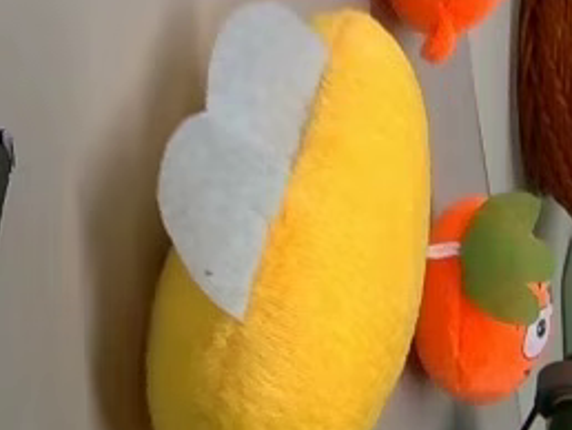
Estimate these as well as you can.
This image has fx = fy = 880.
- the spot at pixel x=207, y=45-the spot at pixel x=180, y=229 closer to camera: spot at pixel x=180, y=229
- camera range to the spot at pixel x=63, y=96 (cm): 12.5
- the spot at pixel x=460, y=100 compared to the spot at pixel x=295, y=123, nearer: spot at pixel x=295, y=123
- the spot at pixel x=295, y=123 distance from the spot at pixel x=460, y=100 (cm): 23.1
- depth at the spot at pixel x=506, y=313 (cm): 30.8
